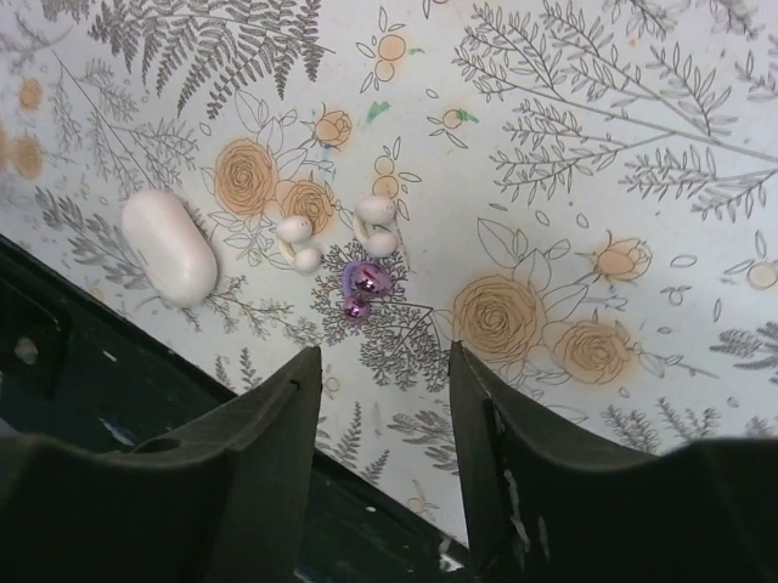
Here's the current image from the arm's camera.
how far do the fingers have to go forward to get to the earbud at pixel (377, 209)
8.3 centimetres.
